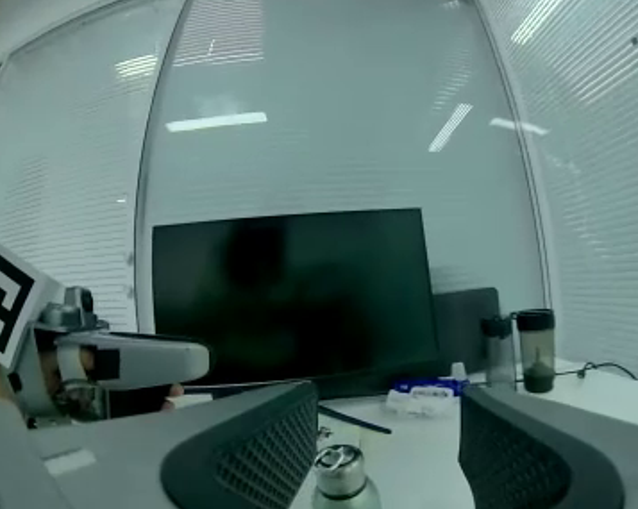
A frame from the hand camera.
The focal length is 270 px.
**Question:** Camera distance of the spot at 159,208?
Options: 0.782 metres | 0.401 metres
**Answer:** 0.782 metres

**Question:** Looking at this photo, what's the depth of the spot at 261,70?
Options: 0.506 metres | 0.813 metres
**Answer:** 0.813 metres

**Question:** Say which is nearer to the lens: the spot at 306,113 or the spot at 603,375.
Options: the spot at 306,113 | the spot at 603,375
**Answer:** the spot at 603,375

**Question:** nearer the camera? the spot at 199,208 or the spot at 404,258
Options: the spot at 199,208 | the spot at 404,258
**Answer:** the spot at 404,258

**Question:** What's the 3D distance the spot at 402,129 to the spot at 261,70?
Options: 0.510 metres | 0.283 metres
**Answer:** 0.510 metres

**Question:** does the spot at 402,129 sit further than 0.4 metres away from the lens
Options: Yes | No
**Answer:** Yes

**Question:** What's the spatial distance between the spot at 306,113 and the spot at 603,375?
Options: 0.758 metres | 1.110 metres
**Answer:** 1.110 metres

